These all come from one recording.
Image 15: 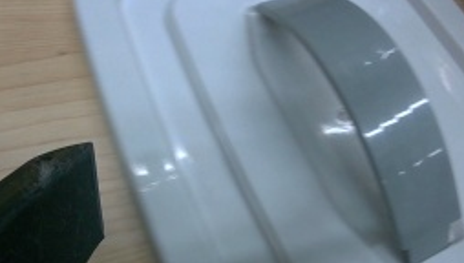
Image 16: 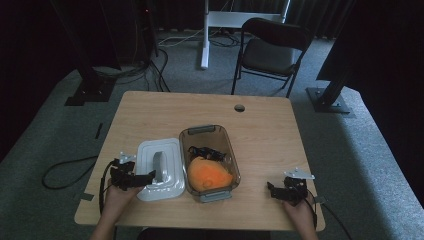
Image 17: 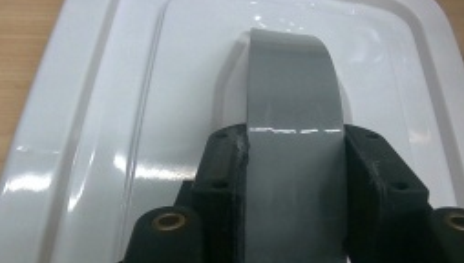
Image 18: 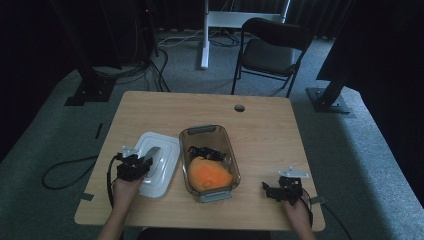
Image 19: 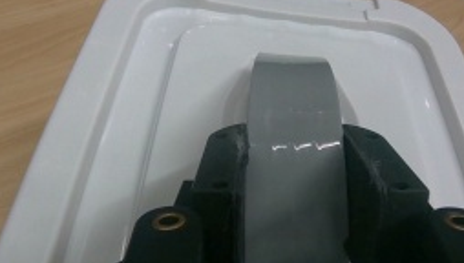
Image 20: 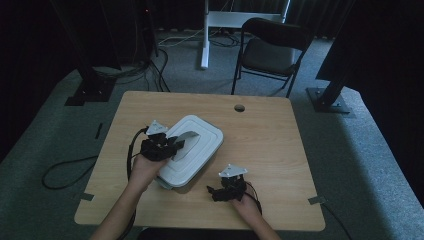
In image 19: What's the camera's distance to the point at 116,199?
4.5 in

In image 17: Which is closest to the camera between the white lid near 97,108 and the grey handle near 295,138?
the grey handle

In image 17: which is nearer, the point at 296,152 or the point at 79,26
the point at 296,152

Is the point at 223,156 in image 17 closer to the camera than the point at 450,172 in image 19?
yes

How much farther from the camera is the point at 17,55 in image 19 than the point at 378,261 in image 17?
10.6 in

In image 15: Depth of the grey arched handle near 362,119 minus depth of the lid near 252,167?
-1.6 in

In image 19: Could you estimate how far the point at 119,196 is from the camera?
4.6 in

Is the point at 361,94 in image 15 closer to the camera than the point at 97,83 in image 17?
yes

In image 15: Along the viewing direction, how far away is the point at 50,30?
7.1 in

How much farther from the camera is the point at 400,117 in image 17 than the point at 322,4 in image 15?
1.5 in

